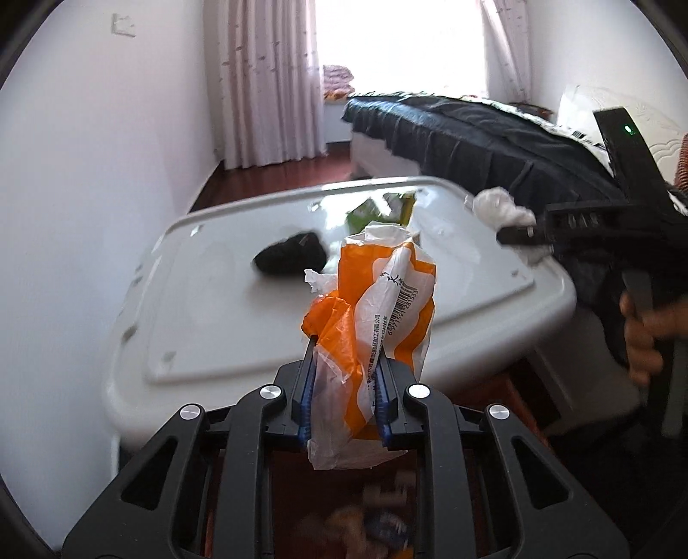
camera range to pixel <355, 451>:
10.2 centimetres
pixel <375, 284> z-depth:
11.7 centimetres
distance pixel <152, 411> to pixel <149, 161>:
98.5 centimetres
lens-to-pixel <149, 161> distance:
73.6 centimetres
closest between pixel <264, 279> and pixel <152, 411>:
pixel <152, 411>
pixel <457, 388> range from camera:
21.2 centimetres
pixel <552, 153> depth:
33.3 centimetres
